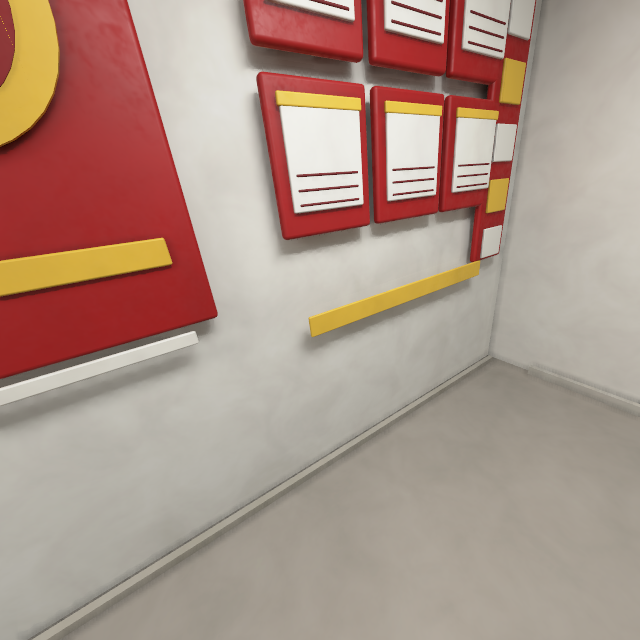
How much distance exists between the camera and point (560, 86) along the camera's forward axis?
1.808 meters

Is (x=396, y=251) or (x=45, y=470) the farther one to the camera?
(x=396, y=251)

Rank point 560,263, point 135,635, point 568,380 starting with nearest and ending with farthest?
1. point 135,635
2. point 560,263
3. point 568,380

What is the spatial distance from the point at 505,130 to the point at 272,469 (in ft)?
8.952

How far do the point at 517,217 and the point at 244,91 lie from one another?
91.03 inches

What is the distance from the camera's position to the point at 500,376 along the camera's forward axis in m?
2.499

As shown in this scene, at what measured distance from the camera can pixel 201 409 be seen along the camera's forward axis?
1.337m

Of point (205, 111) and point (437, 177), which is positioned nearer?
point (205, 111)

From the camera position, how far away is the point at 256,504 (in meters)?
1.611

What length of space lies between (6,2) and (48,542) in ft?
6.118

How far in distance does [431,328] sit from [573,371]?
4.197ft

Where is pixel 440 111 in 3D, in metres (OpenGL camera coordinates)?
(0.659, 1.141, -1.442)

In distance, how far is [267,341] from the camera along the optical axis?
1.422 m

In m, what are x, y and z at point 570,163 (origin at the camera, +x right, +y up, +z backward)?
(1.785, 1.115, -1.877)

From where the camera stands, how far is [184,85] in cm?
95.5

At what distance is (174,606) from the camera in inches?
49.66

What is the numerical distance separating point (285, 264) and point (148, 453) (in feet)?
3.707

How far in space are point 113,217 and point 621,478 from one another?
285.8 cm

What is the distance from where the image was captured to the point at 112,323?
3.167 feet

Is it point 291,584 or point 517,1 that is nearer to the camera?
point 291,584

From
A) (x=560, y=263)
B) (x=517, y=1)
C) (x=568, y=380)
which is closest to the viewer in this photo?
(x=517, y=1)

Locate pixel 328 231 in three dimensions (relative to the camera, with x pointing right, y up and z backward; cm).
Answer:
(4.3, 44.4, -132.3)

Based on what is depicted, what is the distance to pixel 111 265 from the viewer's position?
90.4cm
